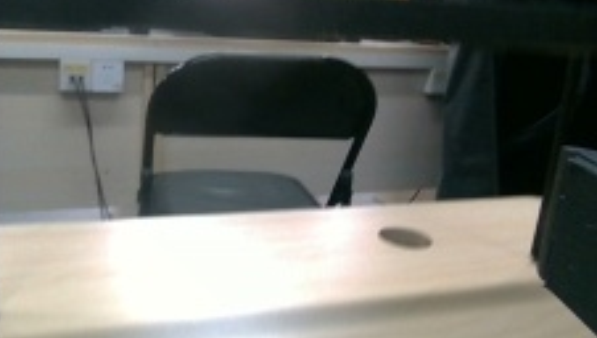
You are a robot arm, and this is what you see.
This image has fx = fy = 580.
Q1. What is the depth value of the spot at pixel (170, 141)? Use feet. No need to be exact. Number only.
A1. 5

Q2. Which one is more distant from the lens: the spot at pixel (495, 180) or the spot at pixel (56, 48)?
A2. spot at pixel (495, 180)

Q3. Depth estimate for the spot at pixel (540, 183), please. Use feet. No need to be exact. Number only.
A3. 5

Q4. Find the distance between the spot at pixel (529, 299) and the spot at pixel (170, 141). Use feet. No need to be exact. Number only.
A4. 4

